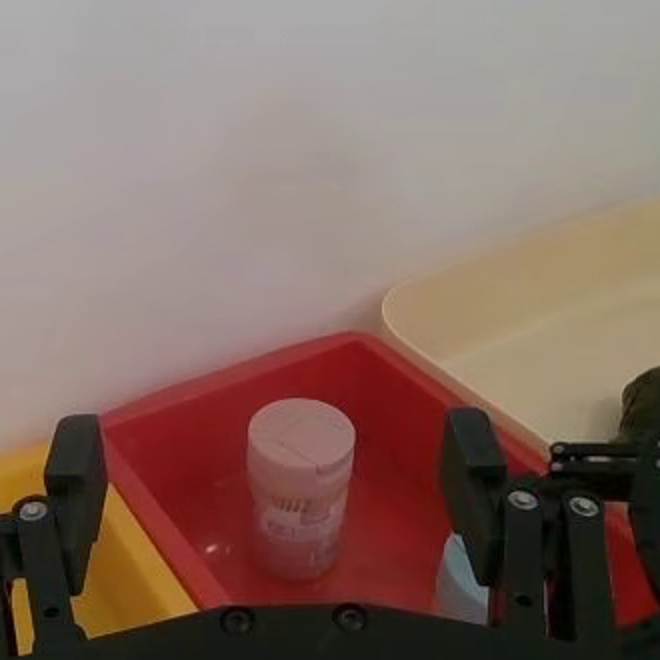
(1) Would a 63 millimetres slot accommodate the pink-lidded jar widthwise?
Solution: Yes.
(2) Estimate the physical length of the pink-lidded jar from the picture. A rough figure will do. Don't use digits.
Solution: Eighty-nine millimetres.
